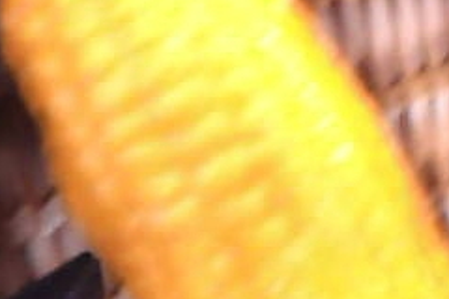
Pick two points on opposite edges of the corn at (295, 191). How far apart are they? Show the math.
Real size: about 4.2 cm
Edge pixels: (126, 287), (392, 137)
Size in pixels = sqrt((392 - 126)^2 + (287 - 137)^2) = 305 px
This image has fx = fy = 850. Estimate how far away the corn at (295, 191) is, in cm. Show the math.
Distance from the camera = focal length * real size / size in pixels = 850 * 4.2 / 305 = 11.7 cm
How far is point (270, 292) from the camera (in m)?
0.11
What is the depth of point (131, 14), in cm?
11.3
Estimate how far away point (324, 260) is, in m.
0.11
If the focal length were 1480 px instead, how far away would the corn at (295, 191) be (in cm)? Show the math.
Distance from the camera = focal length * real size / size in pixels = 1480 * 4.2 / 305 = 20.4 cm
